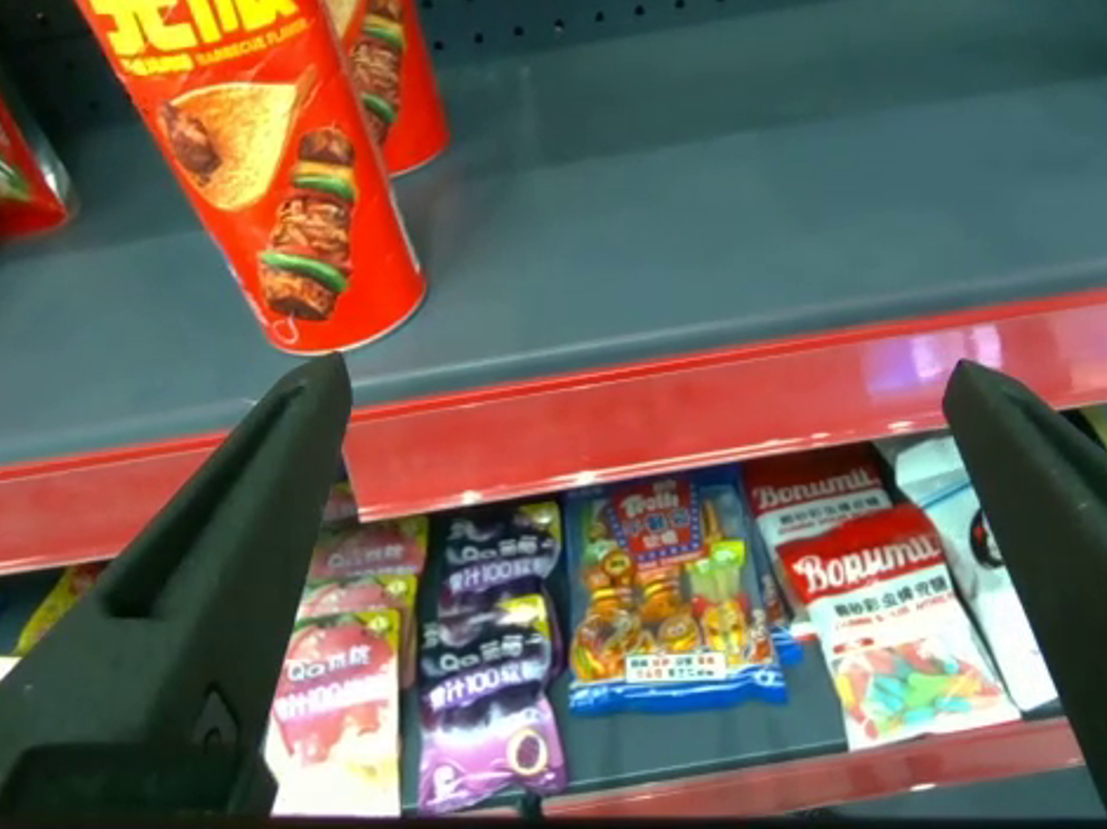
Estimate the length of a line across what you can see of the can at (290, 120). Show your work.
Real size ~ 5.8 cm
Opposite edges: (182, 182), (351, 87)
Size in pixels = sqrt((351 - 182)**2 + (182 - 87)**2) = 194 px
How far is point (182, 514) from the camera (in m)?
0.09
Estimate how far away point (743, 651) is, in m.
0.57
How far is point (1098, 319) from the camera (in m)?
0.25
